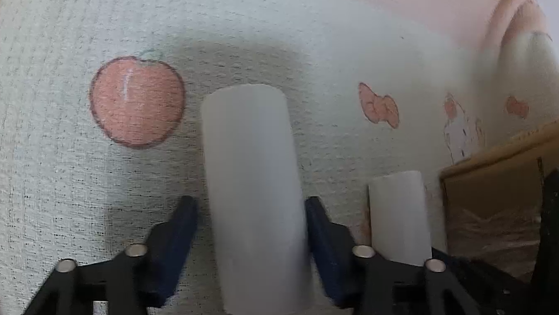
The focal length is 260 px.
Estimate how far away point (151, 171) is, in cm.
12.4
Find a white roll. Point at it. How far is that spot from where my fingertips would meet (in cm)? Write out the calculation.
Where the fingertips would meet: at (255, 204), depth ≈ 13.1 cm
White roll: at (255, 201), depth ≈ 9.7 cm
Ahead = object depth - fingertip depth = 9.7 - 13.1 = -3.4 cm
Right of the fingertips ≈ 0.0 cm
Down from the fingertips ≈ -1.0 cm
Straight-line distance = √(ahead² + right² + down²) = √((-3.4)² + 0.0² + (-1.0)²) = 3.5 cm
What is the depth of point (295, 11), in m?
0.205
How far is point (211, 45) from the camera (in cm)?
16.1
